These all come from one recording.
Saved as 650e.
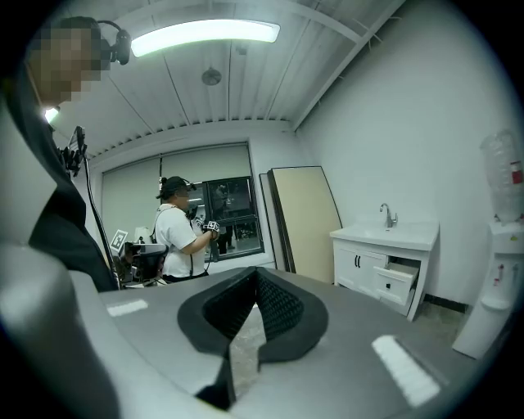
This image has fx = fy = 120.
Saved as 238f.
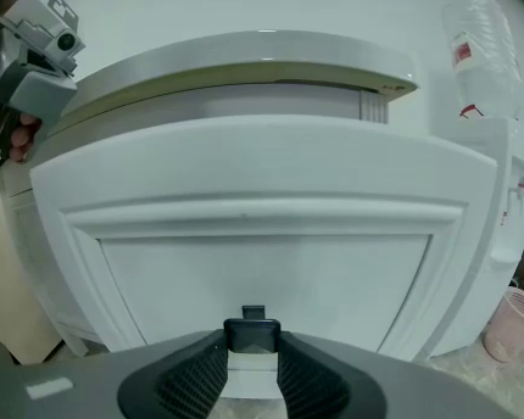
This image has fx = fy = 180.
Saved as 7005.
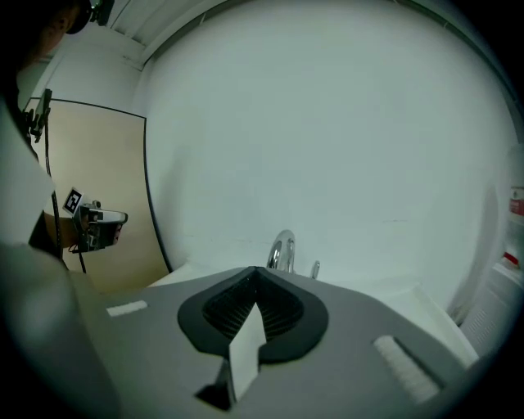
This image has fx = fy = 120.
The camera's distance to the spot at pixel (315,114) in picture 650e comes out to 1.8 meters.
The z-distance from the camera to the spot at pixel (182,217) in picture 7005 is 0.6 meters.
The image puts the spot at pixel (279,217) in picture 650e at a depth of 1.9 meters.
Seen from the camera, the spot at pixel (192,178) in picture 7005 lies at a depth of 0.5 meters.
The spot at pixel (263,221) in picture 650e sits 2.3 meters from the camera.
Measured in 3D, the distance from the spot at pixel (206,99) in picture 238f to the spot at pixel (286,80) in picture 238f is 0.1 meters.
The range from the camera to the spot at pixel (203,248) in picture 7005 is 0.6 meters.
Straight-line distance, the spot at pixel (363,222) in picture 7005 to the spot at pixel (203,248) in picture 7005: 0.7 meters.
